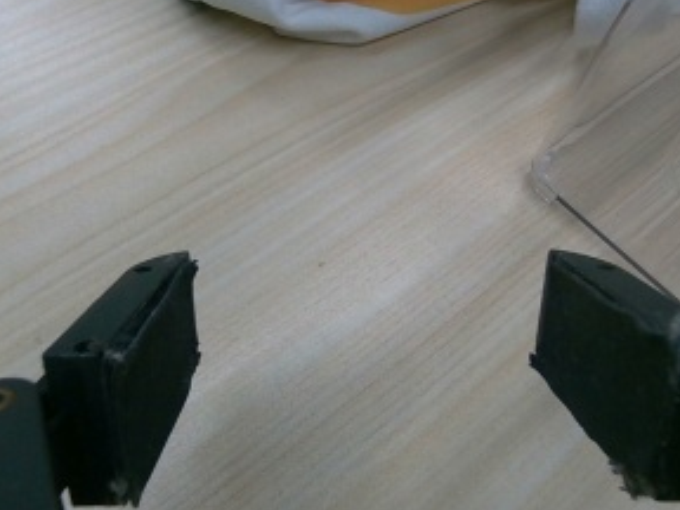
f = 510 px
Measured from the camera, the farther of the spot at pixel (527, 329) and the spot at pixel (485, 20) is the spot at pixel (485, 20).
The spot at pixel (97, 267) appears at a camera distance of 13.8 centimetres.
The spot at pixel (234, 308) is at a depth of 13.6 centimetres.
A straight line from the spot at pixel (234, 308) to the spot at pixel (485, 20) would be 15.0 centimetres long.
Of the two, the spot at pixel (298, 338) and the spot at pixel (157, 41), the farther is the spot at pixel (157, 41).
